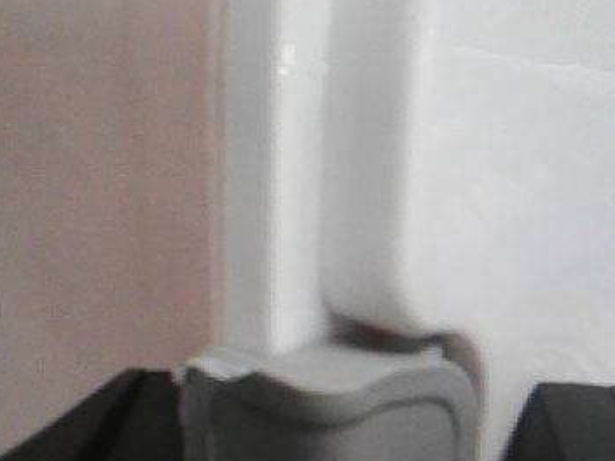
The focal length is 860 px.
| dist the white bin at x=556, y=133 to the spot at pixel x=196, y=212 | 1.8 inches |
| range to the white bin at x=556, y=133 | 4.2 inches |
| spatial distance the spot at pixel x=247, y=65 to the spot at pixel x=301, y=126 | 0.3 inches |
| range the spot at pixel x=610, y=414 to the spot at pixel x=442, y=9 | 2.1 inches |
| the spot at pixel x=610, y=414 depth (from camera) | 4.1 inches |
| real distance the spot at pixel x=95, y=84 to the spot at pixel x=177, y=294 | 1.0 inches |
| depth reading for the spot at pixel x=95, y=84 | 4.0 inches |
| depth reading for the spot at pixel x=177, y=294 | 4.0 inches |
